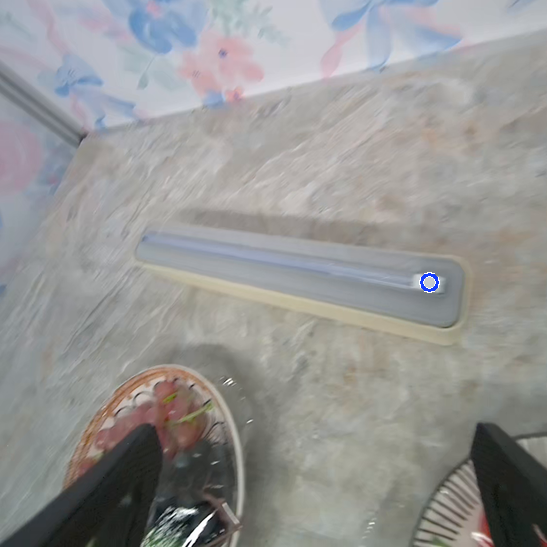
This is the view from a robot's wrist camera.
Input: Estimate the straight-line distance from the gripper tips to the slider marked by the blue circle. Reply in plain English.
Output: It measures 176 millimetres.
